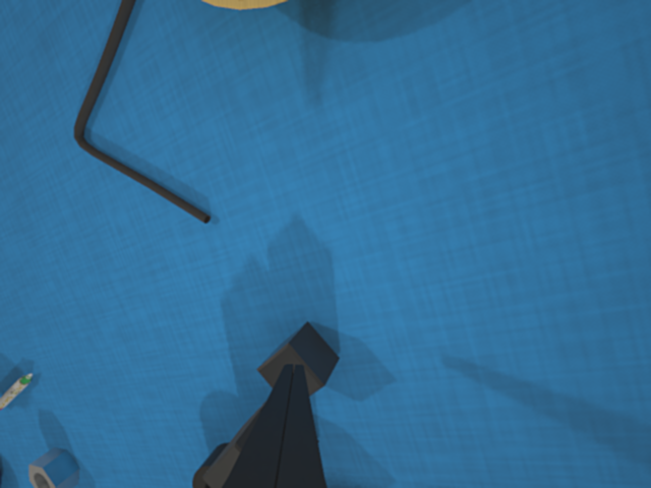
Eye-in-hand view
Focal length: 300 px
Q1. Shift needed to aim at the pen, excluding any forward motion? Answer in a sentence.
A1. The horizontal and vertical correction to target the pen is 0.292 m to the left and 0.148 m down.

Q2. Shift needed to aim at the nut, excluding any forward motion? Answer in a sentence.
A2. The horizontal and vertical correction to target the nut is 0.245 m to the left and 0.211 m down.

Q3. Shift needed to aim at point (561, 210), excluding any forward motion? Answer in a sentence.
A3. The horizontal and vertical correction to target point (561, 210) is 0.107 m to the right and 0.060 m up.

